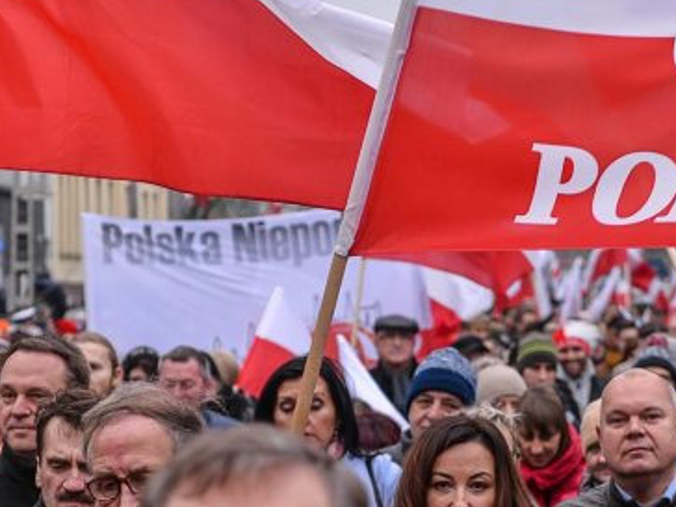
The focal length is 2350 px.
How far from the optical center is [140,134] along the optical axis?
7.09 metres

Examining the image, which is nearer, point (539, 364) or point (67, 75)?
point (67, 75)

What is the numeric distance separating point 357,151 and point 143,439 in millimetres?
2064

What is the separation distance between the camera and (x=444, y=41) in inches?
243

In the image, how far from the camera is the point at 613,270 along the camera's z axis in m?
27.5

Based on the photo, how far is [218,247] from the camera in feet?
48.9

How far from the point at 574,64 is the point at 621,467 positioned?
4.40 ft

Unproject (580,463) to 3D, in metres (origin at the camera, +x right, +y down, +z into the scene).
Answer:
(0.98, 0.85, 9.45)

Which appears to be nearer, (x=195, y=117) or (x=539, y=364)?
(x=195, y=117)

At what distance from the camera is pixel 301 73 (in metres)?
7.33

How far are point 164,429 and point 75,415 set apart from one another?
0.92 meters

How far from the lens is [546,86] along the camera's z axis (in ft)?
20.4

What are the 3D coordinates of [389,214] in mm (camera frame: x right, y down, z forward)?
(131, -100, 6036)

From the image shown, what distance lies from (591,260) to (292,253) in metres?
13.0

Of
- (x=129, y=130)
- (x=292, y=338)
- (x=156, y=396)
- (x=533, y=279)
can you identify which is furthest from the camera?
(x=533, y=279)

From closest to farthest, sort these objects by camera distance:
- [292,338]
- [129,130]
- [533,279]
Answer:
[129,130], [292,338], [533,279]

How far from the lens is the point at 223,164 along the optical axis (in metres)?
7.09

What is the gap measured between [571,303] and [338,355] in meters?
15.2

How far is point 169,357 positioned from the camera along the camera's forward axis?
1017 cm

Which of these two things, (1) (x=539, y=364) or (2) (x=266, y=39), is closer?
(2) (x=266, y=39)

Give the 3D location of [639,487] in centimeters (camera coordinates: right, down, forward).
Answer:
(90, 69, 693)

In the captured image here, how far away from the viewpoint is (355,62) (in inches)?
289

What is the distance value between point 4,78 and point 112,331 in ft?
24.8
